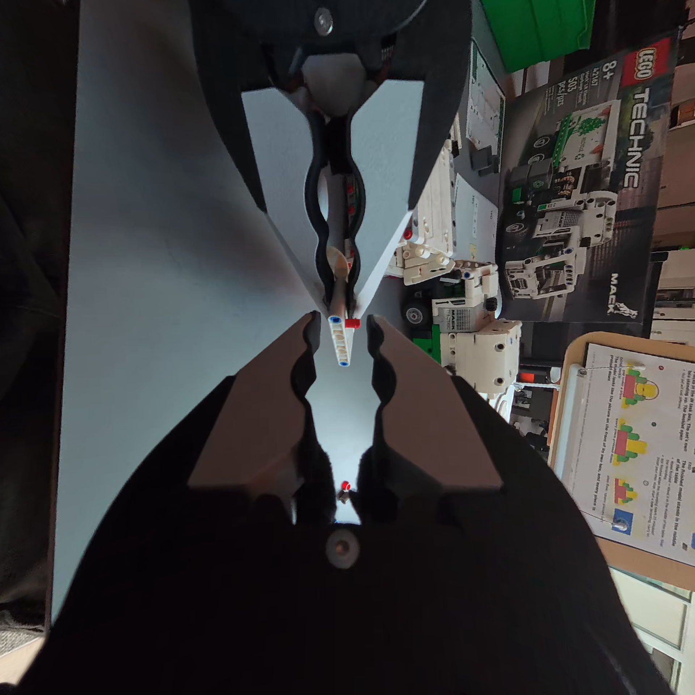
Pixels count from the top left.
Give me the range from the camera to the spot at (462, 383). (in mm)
91 mm
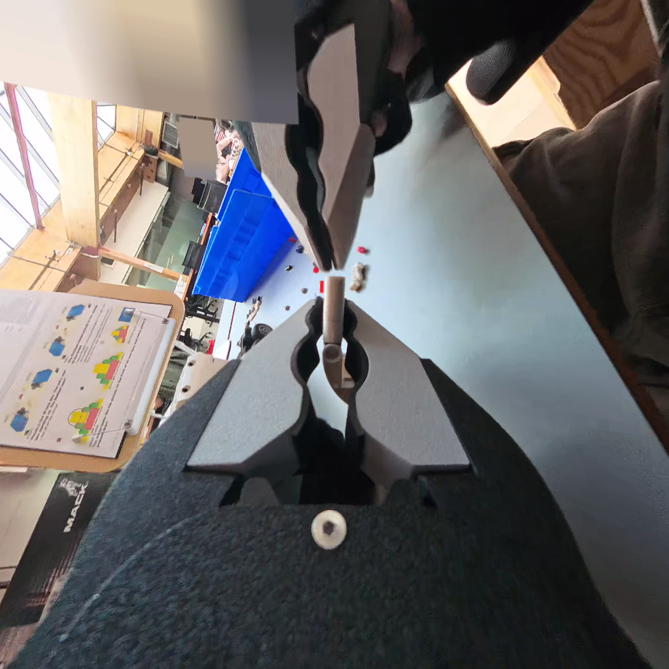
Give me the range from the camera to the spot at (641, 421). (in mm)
84 mm
